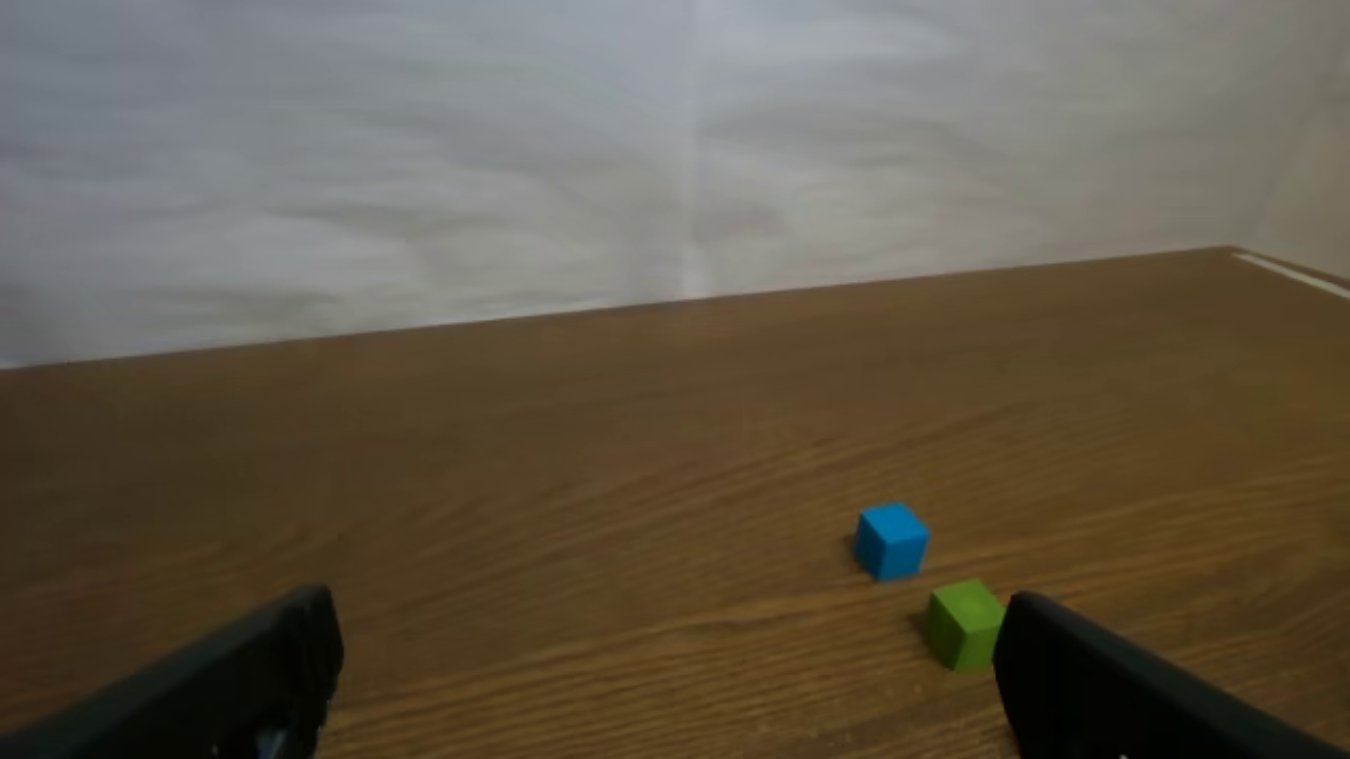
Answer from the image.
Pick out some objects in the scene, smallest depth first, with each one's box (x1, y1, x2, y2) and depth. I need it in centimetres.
- green cube: [926, 580, 1004, 673], 30.8 cm
- blue cube: [854, 504, 930, 580], 34.7 cm

